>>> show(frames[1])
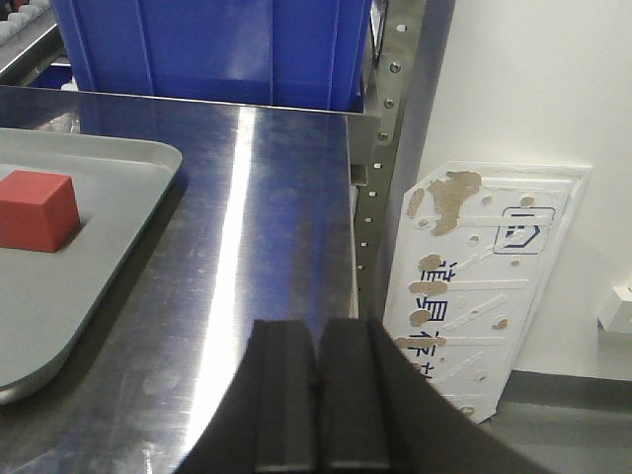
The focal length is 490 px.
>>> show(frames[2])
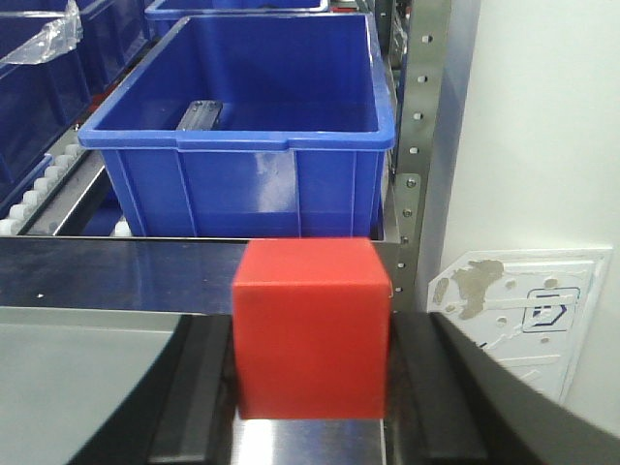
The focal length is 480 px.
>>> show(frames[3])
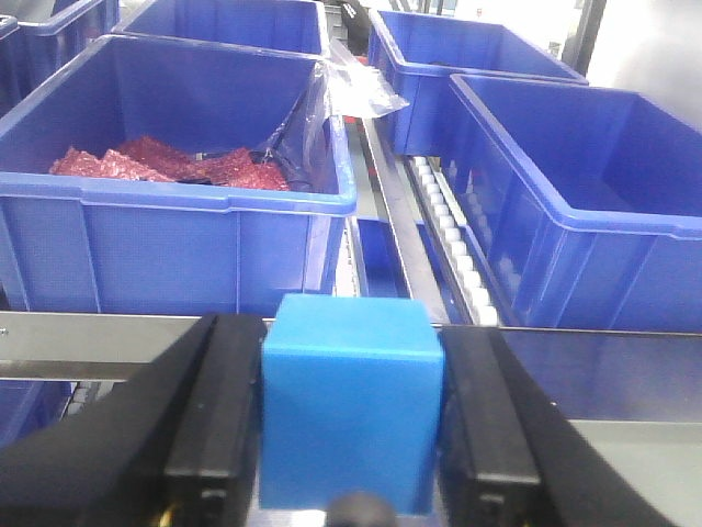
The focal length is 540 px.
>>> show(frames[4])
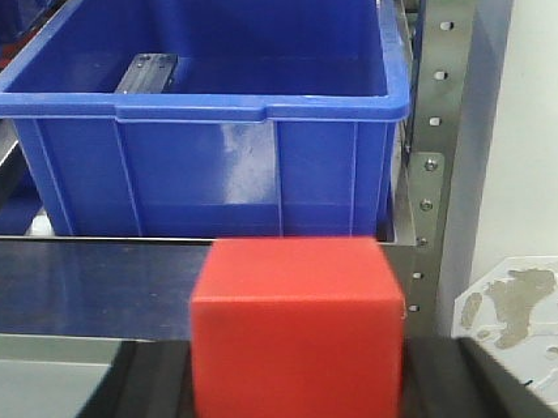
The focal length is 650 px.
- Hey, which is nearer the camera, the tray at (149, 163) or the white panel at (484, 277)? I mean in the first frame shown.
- Pretty sure it's the tray.
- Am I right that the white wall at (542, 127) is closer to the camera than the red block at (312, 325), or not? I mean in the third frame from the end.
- No.
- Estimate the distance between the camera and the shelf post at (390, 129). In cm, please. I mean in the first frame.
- 69.9 cm from the camera.
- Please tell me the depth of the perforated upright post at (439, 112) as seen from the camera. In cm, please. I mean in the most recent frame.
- About 67.0 cm.
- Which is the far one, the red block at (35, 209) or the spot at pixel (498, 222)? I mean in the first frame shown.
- That would be the spot at pixel (498, 222).
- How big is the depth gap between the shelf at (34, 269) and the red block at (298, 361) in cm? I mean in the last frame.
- About 45.4 cm.
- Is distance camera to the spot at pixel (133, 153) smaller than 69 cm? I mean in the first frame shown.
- Yes.
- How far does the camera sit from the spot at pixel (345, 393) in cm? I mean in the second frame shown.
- Looks like 11.2 cm.
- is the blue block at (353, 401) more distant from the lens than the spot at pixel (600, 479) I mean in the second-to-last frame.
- Yes.
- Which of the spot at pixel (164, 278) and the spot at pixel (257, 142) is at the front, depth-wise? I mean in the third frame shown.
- That's the spot at pixel (164, 278).
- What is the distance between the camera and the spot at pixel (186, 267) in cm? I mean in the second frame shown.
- Approximately 54.5 cm.
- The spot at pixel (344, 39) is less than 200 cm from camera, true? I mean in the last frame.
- Yes.
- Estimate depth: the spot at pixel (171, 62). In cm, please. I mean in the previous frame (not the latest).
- Close to 84.2 cm.
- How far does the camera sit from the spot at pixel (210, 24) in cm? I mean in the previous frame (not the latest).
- 118.9 cm.
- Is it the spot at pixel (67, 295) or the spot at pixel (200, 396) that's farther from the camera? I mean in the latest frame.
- The spot at pixel (67, 295) is the farther one.
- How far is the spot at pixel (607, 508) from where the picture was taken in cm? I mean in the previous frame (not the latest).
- I'd estimate 6.6 cm.
